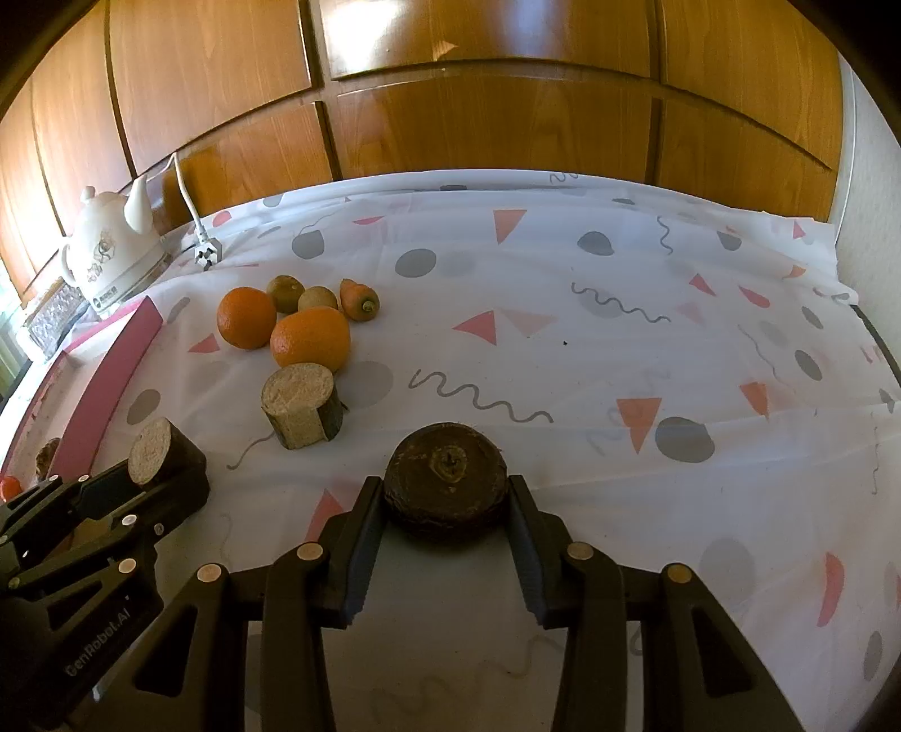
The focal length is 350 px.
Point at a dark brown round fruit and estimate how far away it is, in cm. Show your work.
Position in the image: (445, 476)
Edges: (384, 482), (506, 482)
Size in the image = 506 − 384 = 122 px
Physical size ≈ 3.9 cm
Depth = focal length × physical size ÷ size in the image = 350 × 3.9 ÷ 122 = 11.2 cm
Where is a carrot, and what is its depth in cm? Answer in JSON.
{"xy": [358, 298], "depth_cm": 18.9}
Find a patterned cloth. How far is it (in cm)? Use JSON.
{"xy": [670, 362], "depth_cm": 15.5}
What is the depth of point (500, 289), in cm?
20.7
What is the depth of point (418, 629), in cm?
8.9
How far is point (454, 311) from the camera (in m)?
0.197
